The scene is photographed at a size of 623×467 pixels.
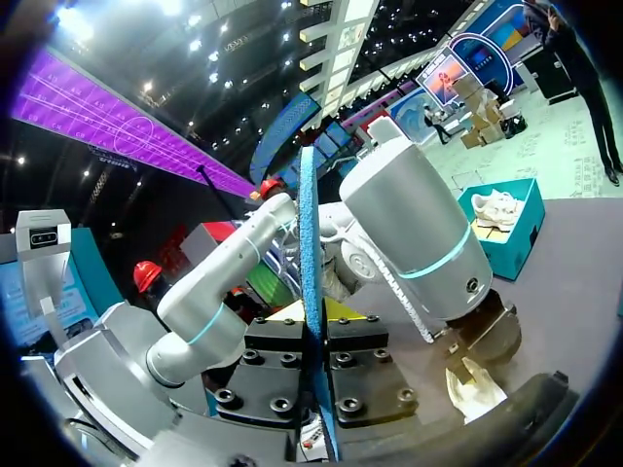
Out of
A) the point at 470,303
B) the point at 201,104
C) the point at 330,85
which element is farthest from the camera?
the point at 330,85

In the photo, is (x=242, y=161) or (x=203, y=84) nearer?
(x=203, y=84)

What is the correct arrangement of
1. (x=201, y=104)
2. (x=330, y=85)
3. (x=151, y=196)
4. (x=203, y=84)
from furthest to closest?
(x=330, y=85) > (x=151, y=196) > (x=201, y=104) > (x=203, y=84)

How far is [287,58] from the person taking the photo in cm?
529.0

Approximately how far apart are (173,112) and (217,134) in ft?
7.37

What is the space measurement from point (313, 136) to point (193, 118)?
15.753ft

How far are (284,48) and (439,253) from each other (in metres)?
7.40

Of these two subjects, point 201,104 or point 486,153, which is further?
point 201,104

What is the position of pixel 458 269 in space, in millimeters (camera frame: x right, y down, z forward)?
(131, 42, 152)

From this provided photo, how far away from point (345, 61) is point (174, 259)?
9.80m

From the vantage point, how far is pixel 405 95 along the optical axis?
22.512 feet

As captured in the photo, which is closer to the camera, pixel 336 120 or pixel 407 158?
pixel 407 158

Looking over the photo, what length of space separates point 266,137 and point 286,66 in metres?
3.12

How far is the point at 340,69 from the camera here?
661.7cm

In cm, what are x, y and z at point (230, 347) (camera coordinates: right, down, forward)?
(-16.1, 23.3, 31.2)

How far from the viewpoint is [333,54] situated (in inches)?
224.51

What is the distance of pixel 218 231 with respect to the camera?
549.9 cm

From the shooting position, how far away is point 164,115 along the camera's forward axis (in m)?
4.27

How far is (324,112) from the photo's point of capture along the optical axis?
25.934ft

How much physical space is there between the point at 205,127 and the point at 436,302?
25.653ft

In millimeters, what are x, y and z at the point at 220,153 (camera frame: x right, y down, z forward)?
(-3953, -2931, 7556)

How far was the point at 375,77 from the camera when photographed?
23.493 feet

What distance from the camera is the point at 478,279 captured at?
152 mm
